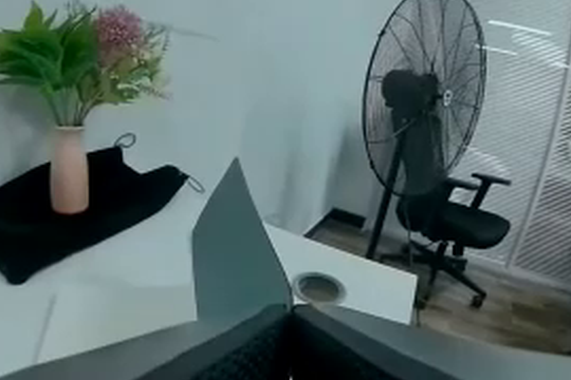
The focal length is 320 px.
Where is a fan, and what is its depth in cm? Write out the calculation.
Pixel: (428, 68)
Endpoints: (362, 112), (470, 135)
Apparent span = sqrt((470 - 362)**2 + (135 - 112)**2) = 110 px
Physical span ~ 40.0 cm
Depth = focal length * physical span / apparent span = 320 * 40.0 / 110 = 116.4 cm
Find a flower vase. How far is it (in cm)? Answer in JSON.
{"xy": [66, 150], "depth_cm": 39.9}
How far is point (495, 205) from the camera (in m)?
1.866
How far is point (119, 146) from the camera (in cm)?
60.7
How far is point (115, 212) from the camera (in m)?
0.434
